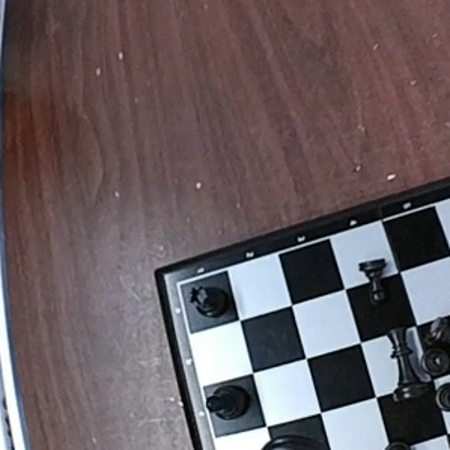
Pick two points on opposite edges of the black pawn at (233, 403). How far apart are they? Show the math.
Physical size ≈ 2.4 cm
Opposite edges: (206, 403), (249, 403)
Size in the image = 249 - 206 = 43 px
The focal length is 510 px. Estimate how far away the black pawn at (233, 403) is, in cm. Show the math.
Distance from the camera = focal length · physical size / size in the image = 510 · 2.4 / 43 = 28.5 cm
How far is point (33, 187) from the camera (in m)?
0.369
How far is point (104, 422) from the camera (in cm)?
31.4
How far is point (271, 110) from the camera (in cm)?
33.9
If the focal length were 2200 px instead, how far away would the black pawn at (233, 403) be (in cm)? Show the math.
Distance from the camera = focal length · physical size / size in the image = 2200 · 2.4 / 43 = 122.8 cm
